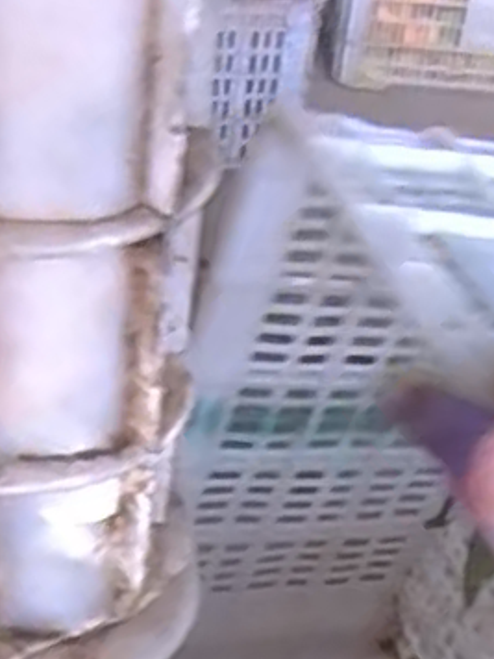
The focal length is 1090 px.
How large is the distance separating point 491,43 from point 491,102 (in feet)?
0.369

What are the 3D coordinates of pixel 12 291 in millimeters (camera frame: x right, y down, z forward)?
(-53, -9, 245)

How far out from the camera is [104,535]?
12.13 inches

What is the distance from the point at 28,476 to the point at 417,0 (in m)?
1.613

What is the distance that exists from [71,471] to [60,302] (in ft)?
0.165

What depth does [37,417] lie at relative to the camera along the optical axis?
27.2cm

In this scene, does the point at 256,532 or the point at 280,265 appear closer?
the point at 280,265

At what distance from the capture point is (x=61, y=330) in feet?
0.841

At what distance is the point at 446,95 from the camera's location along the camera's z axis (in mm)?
1840

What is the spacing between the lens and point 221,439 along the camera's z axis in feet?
2.507

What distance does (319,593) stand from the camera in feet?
3.173

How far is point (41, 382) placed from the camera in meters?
0.265

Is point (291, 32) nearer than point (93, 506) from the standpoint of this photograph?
No

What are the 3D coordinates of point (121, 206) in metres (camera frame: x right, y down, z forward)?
(-0.028, -0.027, 0.239)

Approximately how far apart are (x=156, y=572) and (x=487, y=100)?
163.4 cm

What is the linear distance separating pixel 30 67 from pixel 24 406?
9.1 centimetres

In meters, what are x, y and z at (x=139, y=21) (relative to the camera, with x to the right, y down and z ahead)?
(-0.021, -0.061, 0.215)

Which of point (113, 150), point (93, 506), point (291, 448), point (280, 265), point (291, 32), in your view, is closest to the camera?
point (113, 150)

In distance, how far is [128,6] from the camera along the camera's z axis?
21.1 centimetres

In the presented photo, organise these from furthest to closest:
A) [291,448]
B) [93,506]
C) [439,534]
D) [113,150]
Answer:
1. [439,534]
2. [291,448]
3. [93,506]
4. [113,150]

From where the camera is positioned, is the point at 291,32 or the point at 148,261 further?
the point at 291,32

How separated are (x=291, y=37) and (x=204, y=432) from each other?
0.861m

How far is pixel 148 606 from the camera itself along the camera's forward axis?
1.118 ft
